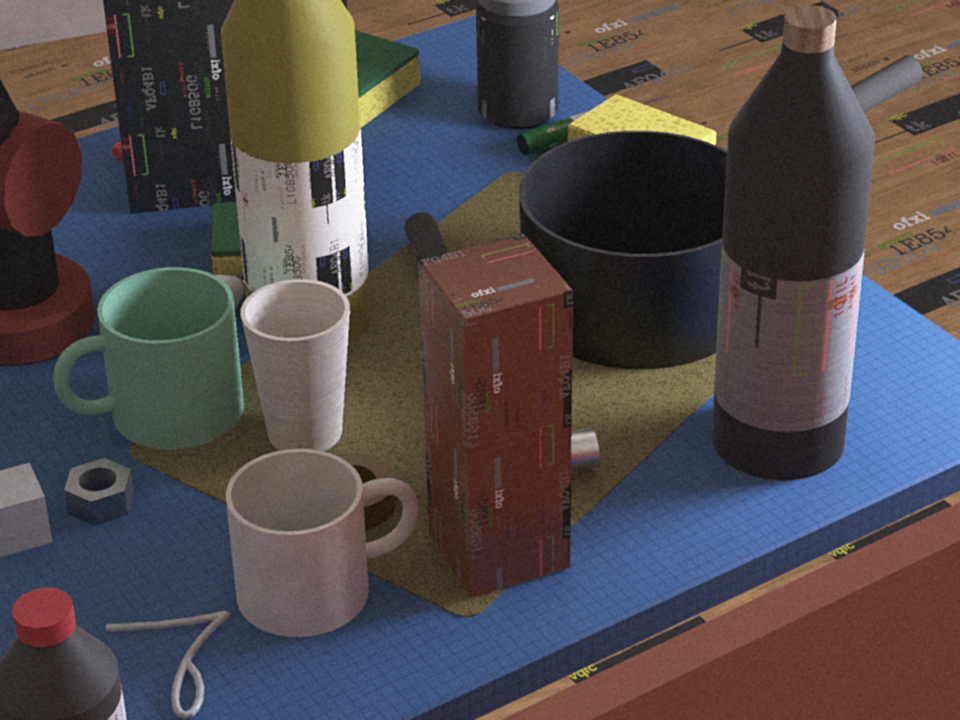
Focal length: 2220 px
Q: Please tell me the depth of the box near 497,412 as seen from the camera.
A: ~1.28 m.
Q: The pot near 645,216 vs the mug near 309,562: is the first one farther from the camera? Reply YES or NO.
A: YES.
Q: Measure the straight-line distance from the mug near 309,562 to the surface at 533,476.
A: ~0.14 m.
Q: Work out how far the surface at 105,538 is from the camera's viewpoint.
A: ~1.41 m.
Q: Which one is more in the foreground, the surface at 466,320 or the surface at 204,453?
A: The surface at 466,320.
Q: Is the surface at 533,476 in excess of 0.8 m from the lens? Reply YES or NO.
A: YES.
